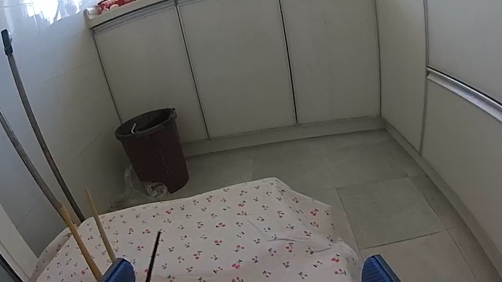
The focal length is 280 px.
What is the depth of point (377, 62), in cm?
105.3
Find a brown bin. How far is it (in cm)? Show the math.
Pixel: (152, 150)
Opposite edges: (127, 158), (182, 147)
Apparent size = √((182 - 127)² + (158 - 147)²) = 56 px
Actual size ≈ 21.8 cm
Distance = focal length · actual size / apparent size = 280 · 21.8 / 56 = 109.0 cm
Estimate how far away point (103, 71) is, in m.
1.077
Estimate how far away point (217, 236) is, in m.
0.483
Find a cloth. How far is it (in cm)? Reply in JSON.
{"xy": [235, 255], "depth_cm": 43.7}
